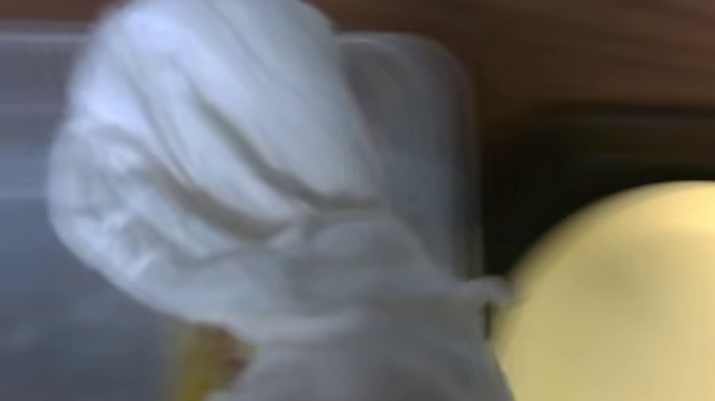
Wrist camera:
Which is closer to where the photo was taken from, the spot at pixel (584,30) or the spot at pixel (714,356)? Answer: spot at pixel (714,356)
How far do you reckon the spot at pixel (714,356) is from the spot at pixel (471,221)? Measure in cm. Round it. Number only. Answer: 11
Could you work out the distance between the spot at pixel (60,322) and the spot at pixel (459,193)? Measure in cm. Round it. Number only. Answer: 16
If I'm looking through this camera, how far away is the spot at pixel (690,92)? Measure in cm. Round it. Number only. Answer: 27
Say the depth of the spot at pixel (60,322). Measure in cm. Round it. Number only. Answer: 26
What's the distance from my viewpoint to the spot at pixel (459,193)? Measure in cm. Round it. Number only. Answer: 26
